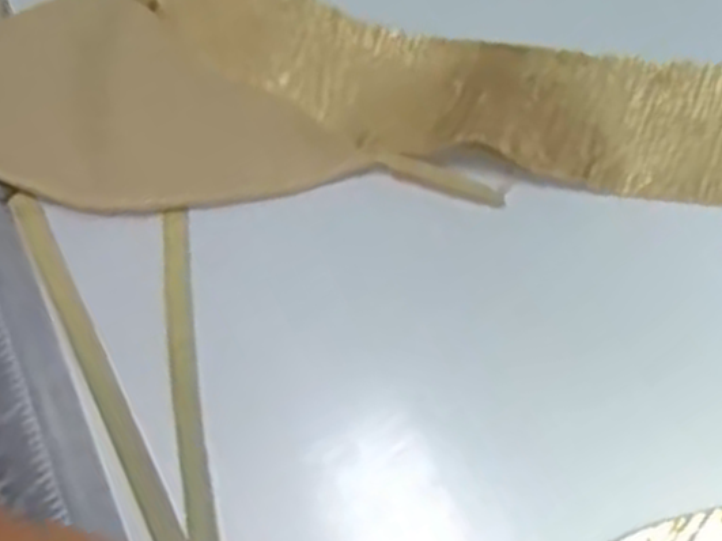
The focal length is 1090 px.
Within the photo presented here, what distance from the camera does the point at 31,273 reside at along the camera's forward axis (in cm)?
36.6

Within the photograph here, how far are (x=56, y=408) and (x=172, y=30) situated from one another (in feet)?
0.469

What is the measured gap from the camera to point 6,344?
360 millimetres

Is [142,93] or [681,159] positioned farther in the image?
[142,93]

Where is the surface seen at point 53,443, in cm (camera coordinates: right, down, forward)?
(-9.0, 5.1, 33.8)

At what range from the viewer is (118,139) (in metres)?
0.383

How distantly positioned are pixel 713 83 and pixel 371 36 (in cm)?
12.0

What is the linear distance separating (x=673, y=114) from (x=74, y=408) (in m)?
0.211

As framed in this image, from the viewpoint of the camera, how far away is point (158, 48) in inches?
15.68

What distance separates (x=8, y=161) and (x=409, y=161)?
0.452 feet

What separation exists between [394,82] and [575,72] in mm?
62

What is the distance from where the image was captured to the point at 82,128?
1.279 ft

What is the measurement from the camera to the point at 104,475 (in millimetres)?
327

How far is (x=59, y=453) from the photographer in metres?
0.335

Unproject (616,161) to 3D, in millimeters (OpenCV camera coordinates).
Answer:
(84, -36, 350)

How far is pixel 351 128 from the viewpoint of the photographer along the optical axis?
36.5 cm

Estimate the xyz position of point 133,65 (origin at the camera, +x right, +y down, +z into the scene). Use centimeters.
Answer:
(-8.0, -7.3, 39.7)

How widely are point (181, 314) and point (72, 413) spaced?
1.71 inches

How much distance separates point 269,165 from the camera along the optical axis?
366 millimetres

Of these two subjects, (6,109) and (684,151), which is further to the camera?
(6,109)

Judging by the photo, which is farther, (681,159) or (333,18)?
(333,18)
